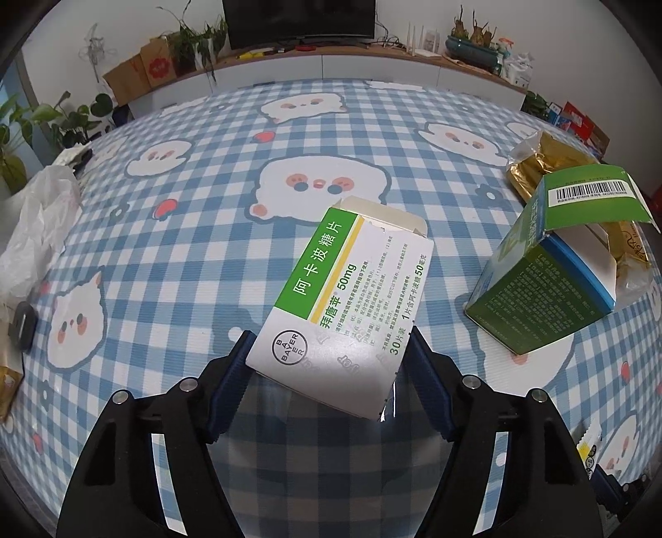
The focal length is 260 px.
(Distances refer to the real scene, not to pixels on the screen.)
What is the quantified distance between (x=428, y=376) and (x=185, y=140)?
12.40 inches

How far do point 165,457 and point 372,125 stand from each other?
31.5 cm

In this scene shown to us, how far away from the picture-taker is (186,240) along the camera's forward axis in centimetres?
15.8

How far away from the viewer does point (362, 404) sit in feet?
0.295

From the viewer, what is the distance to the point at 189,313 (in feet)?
0.433

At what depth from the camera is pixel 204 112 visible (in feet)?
0.891

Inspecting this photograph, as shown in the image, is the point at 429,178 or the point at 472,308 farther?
the point at 429,178

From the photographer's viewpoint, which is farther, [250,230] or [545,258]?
[250,230]

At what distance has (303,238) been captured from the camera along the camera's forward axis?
0.512 feet

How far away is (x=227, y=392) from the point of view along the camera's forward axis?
3.06 inches

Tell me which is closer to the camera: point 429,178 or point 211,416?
point 211,416

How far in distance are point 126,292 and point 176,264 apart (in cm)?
4.7

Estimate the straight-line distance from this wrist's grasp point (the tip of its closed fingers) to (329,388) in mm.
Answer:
39

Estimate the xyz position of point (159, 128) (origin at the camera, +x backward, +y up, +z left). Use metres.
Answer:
(-0.265, 0.207, 0.246)

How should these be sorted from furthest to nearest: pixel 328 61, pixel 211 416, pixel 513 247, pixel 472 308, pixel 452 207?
pixel 328 61 → pixel 452 207 → pixel 472 308 → pixel 513 247 → pixel 211 416

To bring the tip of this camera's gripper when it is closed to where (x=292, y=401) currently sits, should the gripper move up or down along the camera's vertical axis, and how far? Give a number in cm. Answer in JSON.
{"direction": "down", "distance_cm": 2.7}

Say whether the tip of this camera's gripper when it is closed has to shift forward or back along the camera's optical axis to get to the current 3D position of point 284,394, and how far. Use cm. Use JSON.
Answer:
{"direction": "back", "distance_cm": 1.9}

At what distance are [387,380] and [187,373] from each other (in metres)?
0.103

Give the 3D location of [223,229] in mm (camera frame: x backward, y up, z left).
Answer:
(-162, 29, 72)

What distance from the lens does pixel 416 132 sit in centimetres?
22.2

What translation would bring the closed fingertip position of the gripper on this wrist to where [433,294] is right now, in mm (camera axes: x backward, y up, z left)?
(-5, 22, -60)

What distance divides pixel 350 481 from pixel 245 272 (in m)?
0.126

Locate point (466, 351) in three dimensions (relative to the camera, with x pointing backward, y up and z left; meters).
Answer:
(-0.118, -0.043, -0.074)

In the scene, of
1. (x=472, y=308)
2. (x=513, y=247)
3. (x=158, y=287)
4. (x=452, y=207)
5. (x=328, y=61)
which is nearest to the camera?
(x=513, y=247)

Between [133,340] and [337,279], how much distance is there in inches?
5.27

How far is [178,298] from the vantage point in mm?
137

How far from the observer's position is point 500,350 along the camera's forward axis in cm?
11.7
